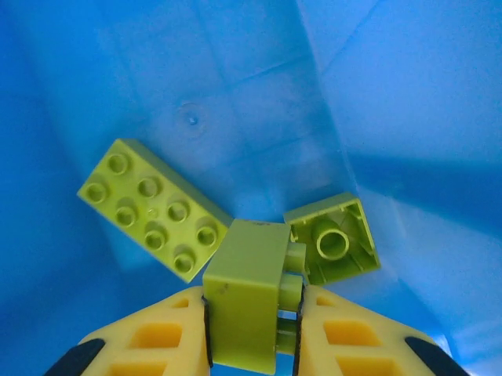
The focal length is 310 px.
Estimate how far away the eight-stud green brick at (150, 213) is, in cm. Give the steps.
Physical span ≈ 3.4 cm
Opposite edges: (131, 238), (180, 177)
Span in the image = √((180 - 131)² + (238 - 177)²) = 78 px
Distance = focal length × physical span / span in the image = 310 × 3.4 / 78 = 13.5 cm
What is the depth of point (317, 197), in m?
0.147
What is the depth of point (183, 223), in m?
0.132
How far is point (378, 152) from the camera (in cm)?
10.7
